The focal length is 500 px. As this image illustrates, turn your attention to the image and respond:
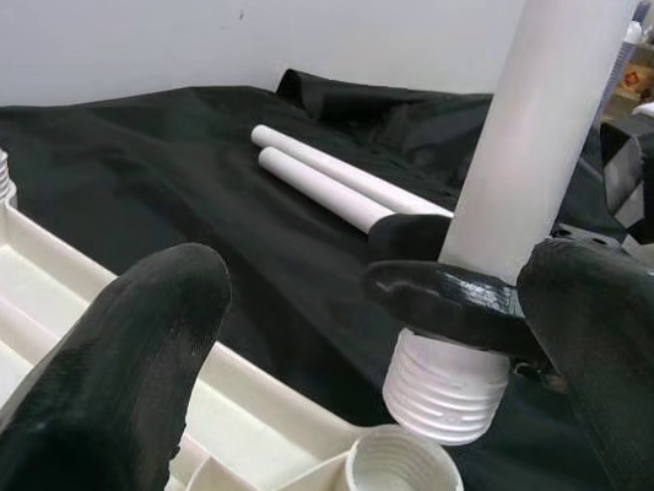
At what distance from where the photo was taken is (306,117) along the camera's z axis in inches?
30.66

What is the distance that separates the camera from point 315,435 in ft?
0.90

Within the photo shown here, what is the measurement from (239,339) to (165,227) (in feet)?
0.48

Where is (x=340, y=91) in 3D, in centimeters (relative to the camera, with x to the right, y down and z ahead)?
(2.2, -24.1, 77.5)

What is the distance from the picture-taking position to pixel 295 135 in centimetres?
72.0

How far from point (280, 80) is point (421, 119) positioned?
0.24m

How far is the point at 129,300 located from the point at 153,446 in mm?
21

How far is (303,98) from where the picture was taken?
797mm

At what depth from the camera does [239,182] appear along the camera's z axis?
55.8 centimetres

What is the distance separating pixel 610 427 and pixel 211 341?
69 mm

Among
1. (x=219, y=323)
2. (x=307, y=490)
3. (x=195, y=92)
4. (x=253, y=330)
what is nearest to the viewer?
(x=219, y=323)

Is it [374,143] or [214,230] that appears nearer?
[214,230]

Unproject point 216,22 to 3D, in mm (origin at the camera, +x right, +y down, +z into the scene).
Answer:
(-151, -306, 679)

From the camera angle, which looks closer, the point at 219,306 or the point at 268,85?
the point at 219,306

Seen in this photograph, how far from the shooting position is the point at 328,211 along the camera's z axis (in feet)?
1.79

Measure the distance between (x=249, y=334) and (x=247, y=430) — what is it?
0.09 metres

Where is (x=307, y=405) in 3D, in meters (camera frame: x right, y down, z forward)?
(-0.011, 0.088, 0.275)

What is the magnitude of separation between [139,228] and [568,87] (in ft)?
1.22

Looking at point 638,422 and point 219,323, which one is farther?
point 219,323

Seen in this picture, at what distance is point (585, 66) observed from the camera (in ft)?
0.50

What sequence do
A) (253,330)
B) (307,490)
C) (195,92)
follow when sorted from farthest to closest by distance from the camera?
(195,92)
(253,330)
(307,490)

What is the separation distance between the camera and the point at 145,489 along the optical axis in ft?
0.22

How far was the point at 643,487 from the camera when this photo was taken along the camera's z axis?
0.226ft
